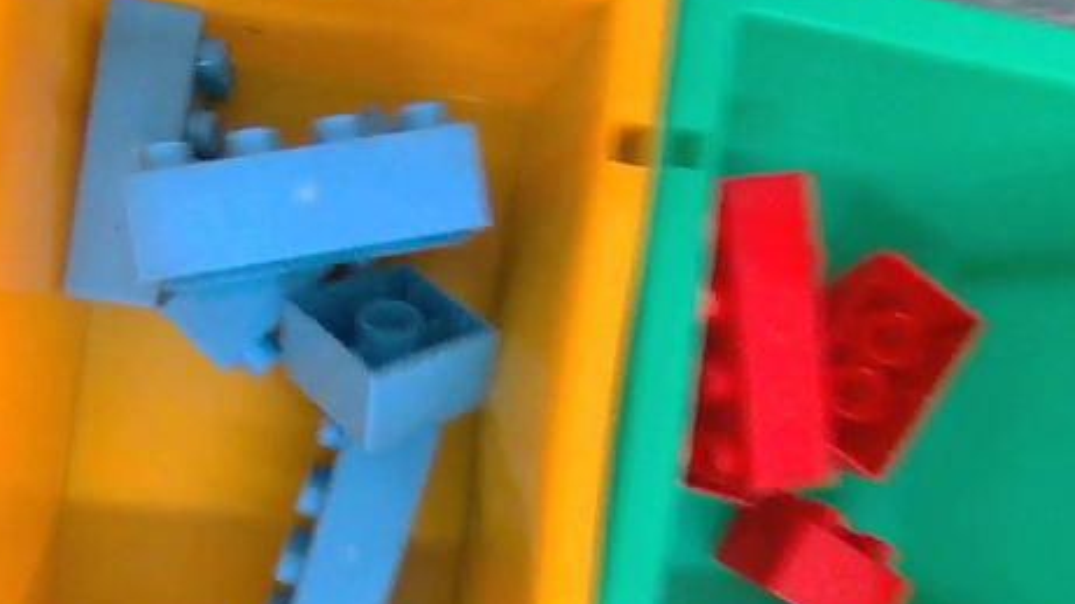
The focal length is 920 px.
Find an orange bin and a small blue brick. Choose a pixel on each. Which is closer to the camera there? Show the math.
Orange bin: at (82, 502), depth ≈ 22.2 cm
Small blue brick: at (397, 190), depth ≈ 16.6 cm
Depths: 16.6 < 22.2
Closer: small blue brick
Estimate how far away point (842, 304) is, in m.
0.21
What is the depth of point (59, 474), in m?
0.21
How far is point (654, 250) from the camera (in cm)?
15.9
